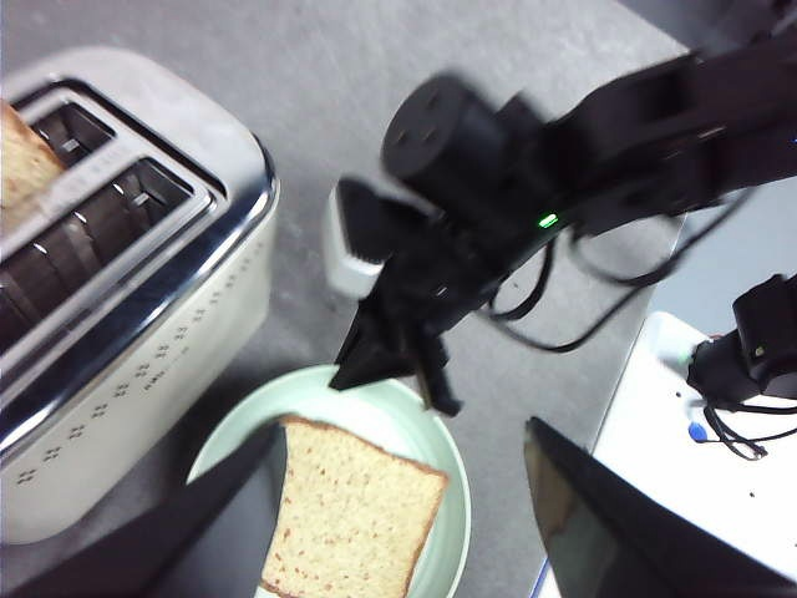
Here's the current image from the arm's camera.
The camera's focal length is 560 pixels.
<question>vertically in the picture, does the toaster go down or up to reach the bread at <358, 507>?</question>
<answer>Down.</answer>
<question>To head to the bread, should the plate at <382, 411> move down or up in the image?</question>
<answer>Down.</answer>
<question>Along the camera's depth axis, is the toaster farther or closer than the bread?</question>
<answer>Closer.</answer>
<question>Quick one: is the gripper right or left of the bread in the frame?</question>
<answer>Right.</answer>
